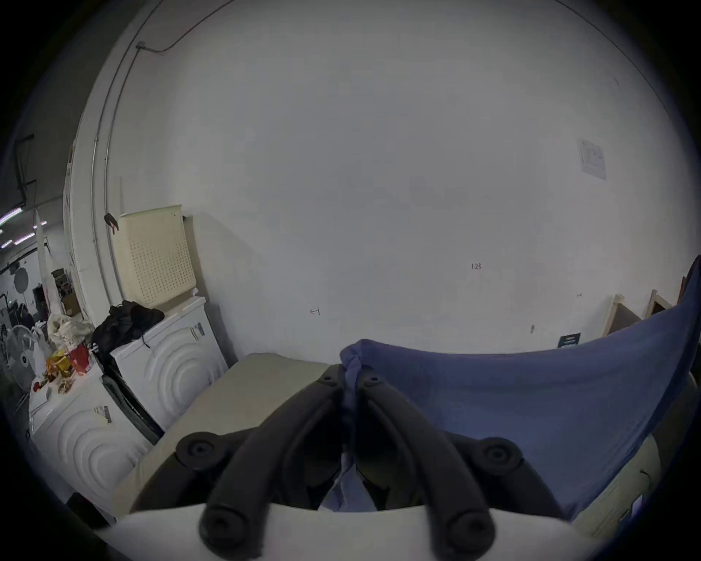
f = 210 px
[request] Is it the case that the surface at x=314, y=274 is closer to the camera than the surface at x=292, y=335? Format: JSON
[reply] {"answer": true}
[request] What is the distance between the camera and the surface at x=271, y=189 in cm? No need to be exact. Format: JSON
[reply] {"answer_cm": 75}
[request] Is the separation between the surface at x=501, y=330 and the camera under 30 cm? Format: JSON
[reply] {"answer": false}
